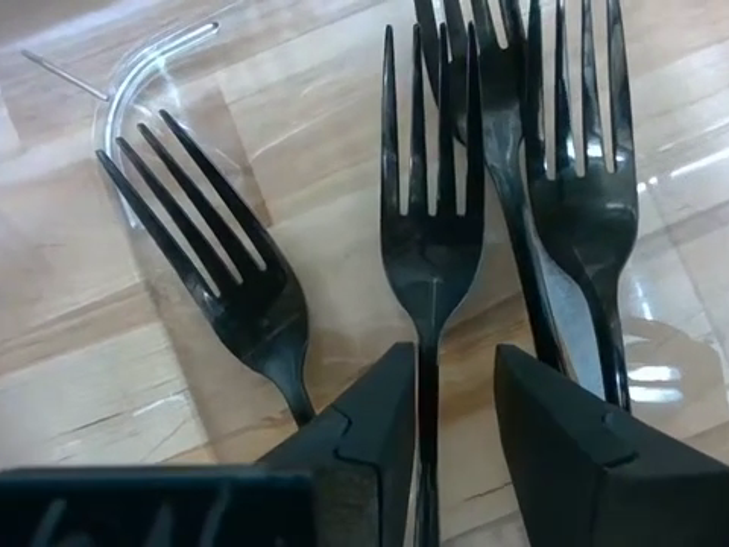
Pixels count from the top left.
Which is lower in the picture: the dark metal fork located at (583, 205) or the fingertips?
In the picture, the fingertips appear lower than the dark metal fork located at (583, 205).
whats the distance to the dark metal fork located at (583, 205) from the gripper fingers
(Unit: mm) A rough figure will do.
My estimate: 46 mm.
